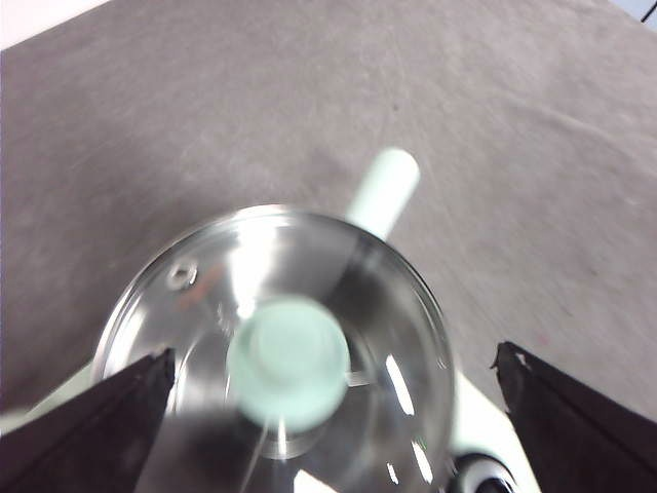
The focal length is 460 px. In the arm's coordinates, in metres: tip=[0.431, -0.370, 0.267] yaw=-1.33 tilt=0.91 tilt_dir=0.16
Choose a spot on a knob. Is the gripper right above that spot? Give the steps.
Knob: at (288, 362)
Spot straight below the gripper: (321, 413)
Offset right in the picture ~ -0.013 m
Offset up in the picture ~ 0.013 m
Picture right, in the arm's axes = (cos(yaw), sin(yaw)) = (cos(-1.33), sin(-1.33)) = (0.238, -0.971)
Picture up, in the arm's axes = (-sin(yaw), cos(yaw)) = (0.971, 0.238)
Move = offset right * picture right + offset up * picture up = -0.013 * (0.238, -0.971) + 0.013 * (0.971, 0.238) = (0.010, 0.016) m
Goal = tip + move = (0.431, -0.370) + (0.010, 0.016) = (0.441, -0.354) m
Length of the move = sqrt(0.010**2 + 0.016**2) = 0.019 m
Lined up (within 0.02 m)? 0.019 < 0.02, so yes
